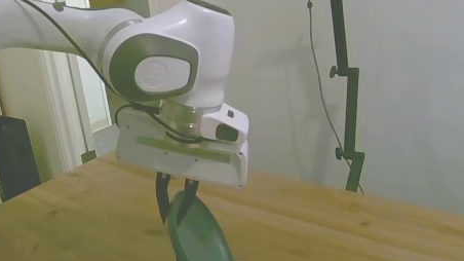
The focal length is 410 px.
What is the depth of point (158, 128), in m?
0.583
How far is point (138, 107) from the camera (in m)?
0.592
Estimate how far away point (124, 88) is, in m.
0.477
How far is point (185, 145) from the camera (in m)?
0.587
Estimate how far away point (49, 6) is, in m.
0.519
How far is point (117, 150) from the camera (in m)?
0.608
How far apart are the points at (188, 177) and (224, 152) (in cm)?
7.2
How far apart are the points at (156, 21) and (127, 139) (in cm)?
19.4
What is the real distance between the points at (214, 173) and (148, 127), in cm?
11.6
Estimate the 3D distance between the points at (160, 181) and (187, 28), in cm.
25.0
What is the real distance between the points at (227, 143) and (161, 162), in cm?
10.7
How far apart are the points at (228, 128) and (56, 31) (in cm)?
26.0
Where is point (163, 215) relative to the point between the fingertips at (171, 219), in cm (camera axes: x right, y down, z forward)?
-1.2, -1.0, -1.3
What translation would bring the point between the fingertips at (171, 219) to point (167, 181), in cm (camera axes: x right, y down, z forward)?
-0.5, -6.8, -3.5
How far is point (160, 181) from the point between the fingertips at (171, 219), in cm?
7.7
